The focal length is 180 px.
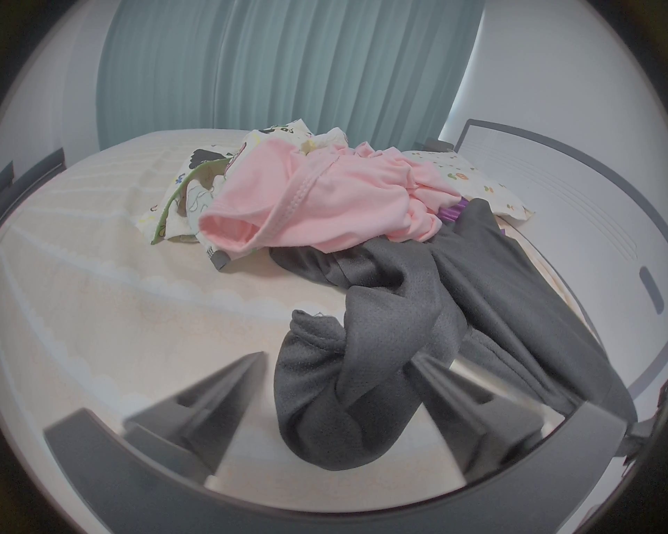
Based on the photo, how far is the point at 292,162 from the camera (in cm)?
12.8

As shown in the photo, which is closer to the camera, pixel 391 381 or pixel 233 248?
pixel 391 381

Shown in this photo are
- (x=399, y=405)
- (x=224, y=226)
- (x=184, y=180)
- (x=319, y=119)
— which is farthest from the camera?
(x=319, y=119)

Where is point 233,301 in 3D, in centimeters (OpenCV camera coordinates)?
(-6.4, 2.2, 10.7)

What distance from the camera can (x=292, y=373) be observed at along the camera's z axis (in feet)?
0.25

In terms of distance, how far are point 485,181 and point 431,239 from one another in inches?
26.08

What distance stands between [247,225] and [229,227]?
0.038 ft

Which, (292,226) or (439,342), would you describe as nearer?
(439,342)

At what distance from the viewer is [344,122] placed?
1083 mm

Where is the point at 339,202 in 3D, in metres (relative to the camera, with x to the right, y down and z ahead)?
(0.004, -0.040, 0.109)

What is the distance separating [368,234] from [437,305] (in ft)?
0.19

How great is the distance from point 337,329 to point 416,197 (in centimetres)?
15.5

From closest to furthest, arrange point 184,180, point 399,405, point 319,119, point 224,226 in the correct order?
point 399,405 → point 224,226 → point 184,180 → point 319,119

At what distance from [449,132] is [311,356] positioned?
1635 mm

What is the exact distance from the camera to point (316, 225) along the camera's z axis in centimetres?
10.8

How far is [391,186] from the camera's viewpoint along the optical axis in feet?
0.43

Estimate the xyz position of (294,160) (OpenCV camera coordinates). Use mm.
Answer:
(-31, -83, 127)

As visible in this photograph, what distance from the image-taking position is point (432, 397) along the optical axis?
0.06 m

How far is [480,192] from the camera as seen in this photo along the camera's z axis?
19.27 inches

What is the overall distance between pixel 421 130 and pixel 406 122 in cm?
14.8

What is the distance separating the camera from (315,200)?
0.339 feet

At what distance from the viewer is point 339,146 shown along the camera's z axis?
186 millimetres

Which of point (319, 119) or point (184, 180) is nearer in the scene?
point (184, 180)
